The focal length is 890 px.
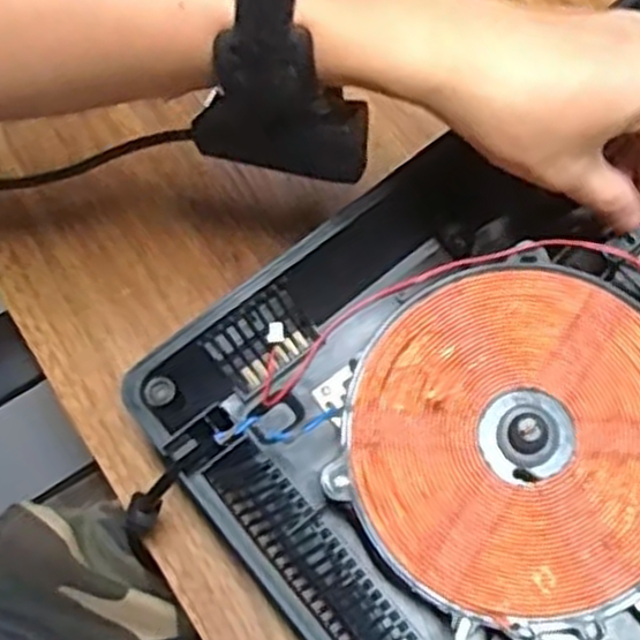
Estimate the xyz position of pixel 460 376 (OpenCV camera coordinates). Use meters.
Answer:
(0.063, 0.025, 0.391)

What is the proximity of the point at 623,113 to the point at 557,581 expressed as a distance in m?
0.191

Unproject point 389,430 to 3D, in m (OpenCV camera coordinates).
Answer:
(0.031, 0.048, 0.386)

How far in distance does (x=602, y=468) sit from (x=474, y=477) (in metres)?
0.055

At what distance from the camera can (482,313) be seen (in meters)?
0.400

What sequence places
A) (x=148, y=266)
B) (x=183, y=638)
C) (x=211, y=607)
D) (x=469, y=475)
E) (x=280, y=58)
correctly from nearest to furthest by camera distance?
1. (x=280, y=58)
2. (x=469, y=475)
3. (x=211, y=607)
4. (x=148, y=266)
5. (x=183, y=638)

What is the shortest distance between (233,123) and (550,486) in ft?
0.664

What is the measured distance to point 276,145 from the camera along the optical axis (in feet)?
1.255

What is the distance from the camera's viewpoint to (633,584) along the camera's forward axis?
0.354 metres

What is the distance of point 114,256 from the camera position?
49.0 centimetres

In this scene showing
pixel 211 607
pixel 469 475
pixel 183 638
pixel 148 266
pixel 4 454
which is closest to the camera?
pixel 469 475

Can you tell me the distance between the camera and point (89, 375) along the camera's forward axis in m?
0.472

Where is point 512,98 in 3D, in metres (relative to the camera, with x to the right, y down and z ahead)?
(0.072, -0.082, 0.331)

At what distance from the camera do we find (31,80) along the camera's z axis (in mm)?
337

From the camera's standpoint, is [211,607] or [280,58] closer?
[280,58]

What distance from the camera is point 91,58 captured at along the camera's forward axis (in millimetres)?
331

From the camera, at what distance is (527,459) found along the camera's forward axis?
37.8 centimetres

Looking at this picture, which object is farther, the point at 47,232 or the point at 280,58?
the point at 47,232

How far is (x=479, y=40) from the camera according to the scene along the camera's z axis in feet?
1.062

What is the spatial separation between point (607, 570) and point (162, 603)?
11.99 inches

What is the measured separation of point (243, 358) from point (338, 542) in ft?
0.318

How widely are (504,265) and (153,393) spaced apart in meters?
0.168

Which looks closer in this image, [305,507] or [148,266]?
[305,507]
